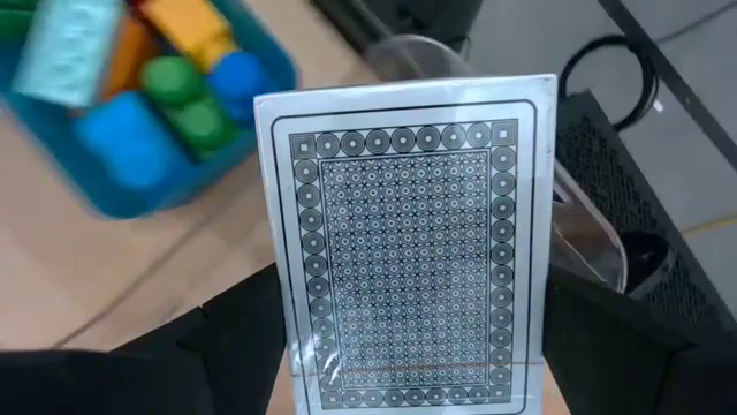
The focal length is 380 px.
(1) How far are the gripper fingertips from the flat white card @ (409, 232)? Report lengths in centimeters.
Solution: roughly 2.5 cm
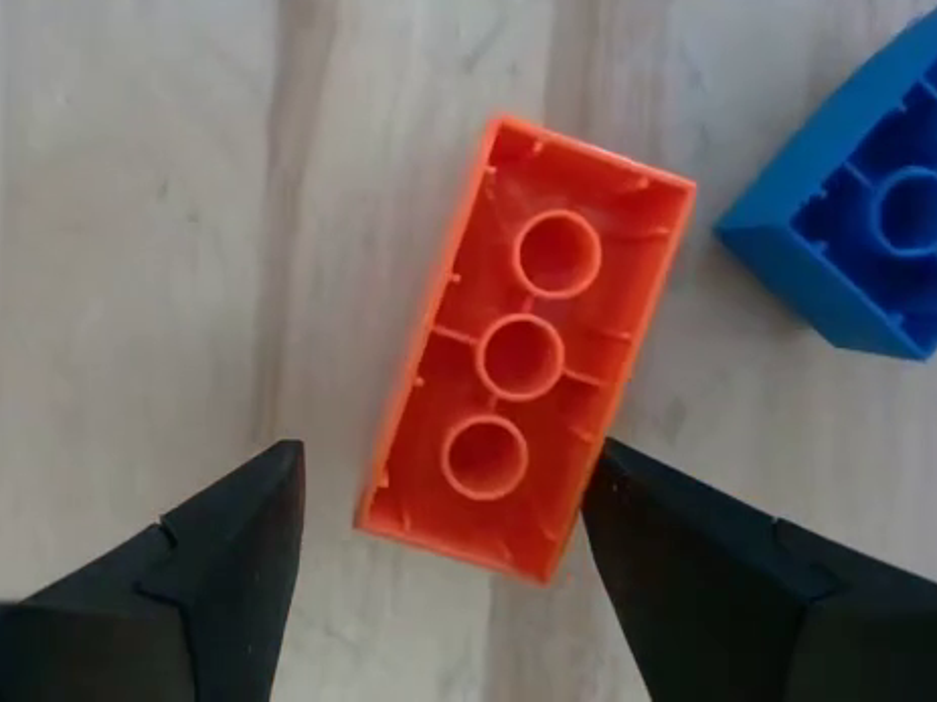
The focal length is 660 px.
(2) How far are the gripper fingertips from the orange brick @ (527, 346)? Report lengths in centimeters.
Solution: roughly 2.6 cm
